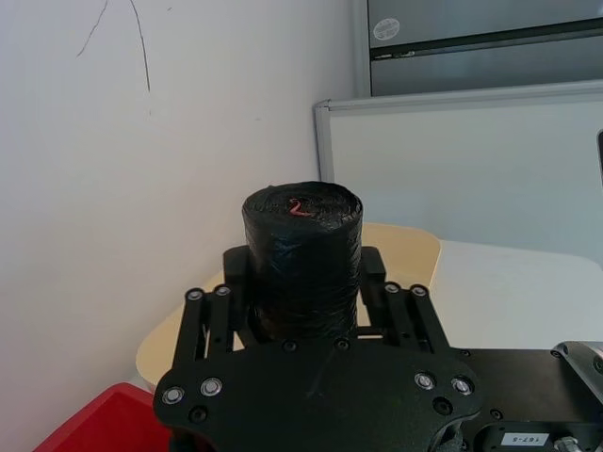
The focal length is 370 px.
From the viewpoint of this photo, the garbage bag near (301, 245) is 14 cm away.
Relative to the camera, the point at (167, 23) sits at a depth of 40 cm.
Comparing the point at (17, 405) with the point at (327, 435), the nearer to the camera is the point at (327, 435).
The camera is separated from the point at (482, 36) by 80 cm.
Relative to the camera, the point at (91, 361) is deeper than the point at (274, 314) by 23 cm.
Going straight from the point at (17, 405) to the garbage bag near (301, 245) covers 34 cm.
